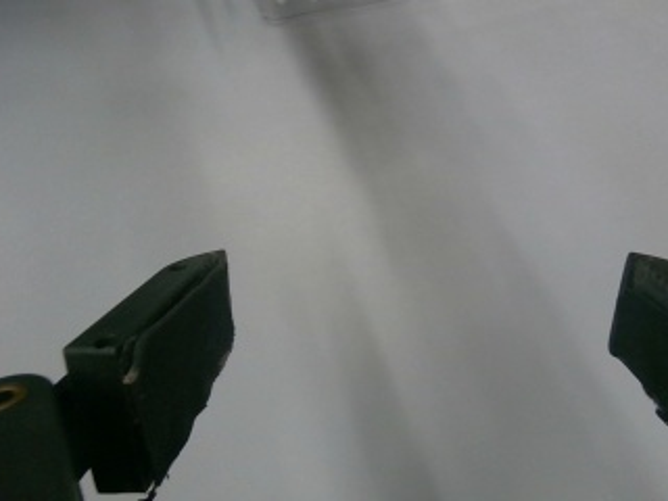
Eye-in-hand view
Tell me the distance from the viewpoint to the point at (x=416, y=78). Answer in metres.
Approximately 0.298 metres.
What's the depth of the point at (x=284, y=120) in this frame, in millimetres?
It's about 283 millimetres away.
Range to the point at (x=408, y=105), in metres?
The depth is 0.287 metres.
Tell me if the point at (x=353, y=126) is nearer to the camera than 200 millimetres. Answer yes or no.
no
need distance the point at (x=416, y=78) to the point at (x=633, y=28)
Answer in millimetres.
~178 millimetres
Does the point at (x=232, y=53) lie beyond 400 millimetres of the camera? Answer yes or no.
no
